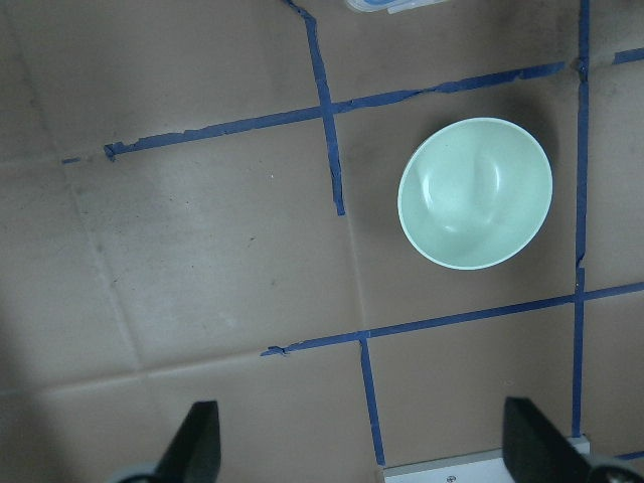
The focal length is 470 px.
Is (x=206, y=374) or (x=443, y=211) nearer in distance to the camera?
(x=443, y=211)

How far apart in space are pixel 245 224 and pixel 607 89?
36.1cm

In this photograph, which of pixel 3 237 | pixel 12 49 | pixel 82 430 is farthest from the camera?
pixel 82 430

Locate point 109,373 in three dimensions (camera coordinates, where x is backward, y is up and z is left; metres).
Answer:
(-0.503, -0.147, 0.237)

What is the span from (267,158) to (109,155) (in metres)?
0.143

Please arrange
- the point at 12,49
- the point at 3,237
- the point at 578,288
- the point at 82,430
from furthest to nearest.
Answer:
the point at 82,430 → the point at 578,288 → the point at 3,237 → the point at 12,49

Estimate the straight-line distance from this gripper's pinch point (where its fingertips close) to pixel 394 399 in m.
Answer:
0.398

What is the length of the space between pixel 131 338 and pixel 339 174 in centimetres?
27.8

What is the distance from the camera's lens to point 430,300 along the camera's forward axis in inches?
19.34

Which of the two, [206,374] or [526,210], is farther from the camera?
[206,374]

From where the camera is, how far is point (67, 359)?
49.5 centimetres

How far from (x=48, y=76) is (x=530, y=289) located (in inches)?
19.83

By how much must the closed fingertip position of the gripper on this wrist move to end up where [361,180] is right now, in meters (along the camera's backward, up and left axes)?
(-0.285, 0.115, -0.021)

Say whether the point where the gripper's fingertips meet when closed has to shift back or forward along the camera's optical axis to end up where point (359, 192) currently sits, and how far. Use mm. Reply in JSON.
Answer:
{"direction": "forward", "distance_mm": 289}

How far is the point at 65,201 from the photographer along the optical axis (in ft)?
1.430

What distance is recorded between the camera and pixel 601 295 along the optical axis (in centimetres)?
49.9

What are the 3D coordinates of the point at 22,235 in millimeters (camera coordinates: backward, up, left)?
(-446, 2, 294)

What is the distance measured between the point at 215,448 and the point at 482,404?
471 mm

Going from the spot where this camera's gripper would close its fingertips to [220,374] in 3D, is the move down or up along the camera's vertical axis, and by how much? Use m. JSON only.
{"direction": "down", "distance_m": 0.090}

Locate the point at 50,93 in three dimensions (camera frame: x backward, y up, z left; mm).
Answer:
(-403, 127, 242)

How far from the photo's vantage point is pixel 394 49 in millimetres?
407

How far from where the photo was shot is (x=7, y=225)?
441 millimetres

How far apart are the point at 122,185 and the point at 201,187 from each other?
0.240 ft

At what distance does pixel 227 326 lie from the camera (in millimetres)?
490

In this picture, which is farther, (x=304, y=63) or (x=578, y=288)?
(x=578, y=288)

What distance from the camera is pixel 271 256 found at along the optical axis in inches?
18.34

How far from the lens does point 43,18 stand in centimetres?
38.5
